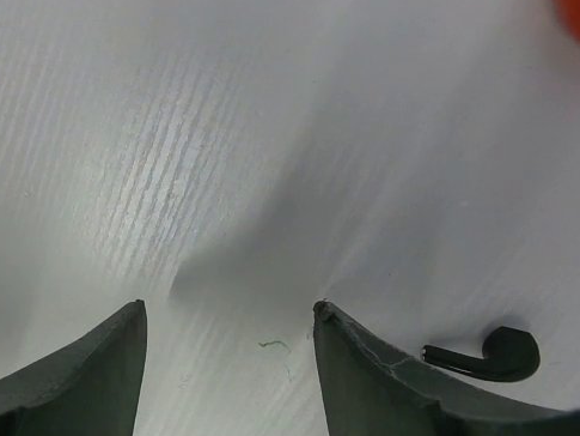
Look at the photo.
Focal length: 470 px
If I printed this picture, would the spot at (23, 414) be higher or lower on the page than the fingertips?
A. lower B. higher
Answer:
A
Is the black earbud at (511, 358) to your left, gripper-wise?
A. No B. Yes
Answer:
A
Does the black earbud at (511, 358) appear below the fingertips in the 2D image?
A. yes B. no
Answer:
A
